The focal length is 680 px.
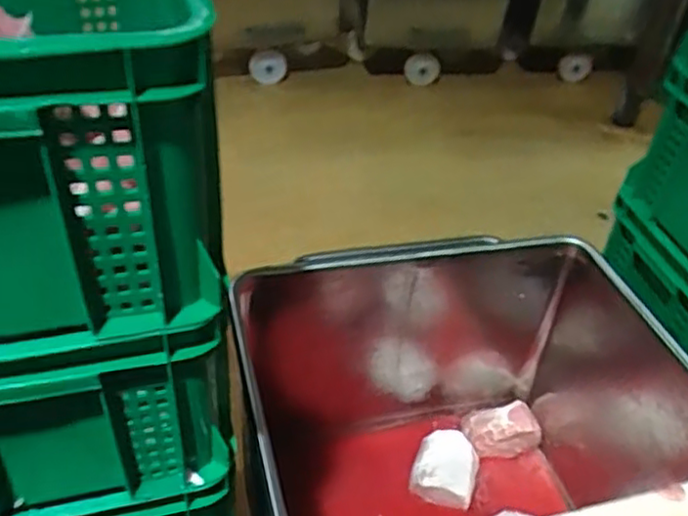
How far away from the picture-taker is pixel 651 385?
1.37 metres

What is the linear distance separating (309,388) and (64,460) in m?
0.73

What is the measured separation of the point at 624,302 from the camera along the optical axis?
1.29 metres

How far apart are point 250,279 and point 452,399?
65.4cm

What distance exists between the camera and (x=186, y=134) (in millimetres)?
493

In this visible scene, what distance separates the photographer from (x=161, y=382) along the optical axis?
0.63 m

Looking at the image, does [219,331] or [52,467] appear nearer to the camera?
[219,331]

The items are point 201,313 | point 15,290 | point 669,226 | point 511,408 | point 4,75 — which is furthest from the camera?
point 511,408

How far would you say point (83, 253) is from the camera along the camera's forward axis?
52.2cm

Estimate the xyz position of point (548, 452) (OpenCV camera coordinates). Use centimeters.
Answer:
(45.7, 43.5, 150.7)

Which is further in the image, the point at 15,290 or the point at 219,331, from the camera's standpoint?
the point at 219,331

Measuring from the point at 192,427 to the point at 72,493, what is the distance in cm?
14.5

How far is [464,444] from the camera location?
1.44m

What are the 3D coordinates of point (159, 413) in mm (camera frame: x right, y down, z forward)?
(-181, 153, 665)

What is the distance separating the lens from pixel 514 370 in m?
1.56

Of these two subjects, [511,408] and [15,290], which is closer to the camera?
[15,290]

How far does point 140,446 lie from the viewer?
69.5 centimetres

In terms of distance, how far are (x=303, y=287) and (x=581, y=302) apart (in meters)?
0.56

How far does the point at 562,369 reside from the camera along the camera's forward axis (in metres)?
1.47

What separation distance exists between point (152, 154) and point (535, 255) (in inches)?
37.24

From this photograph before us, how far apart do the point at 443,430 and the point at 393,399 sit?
0.437 ft

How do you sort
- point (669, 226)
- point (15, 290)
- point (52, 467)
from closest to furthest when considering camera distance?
point (15, 290), point (52, 467), point (669, 226)

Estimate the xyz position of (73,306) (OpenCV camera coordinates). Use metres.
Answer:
(-0.221, 0.039, 0.551)
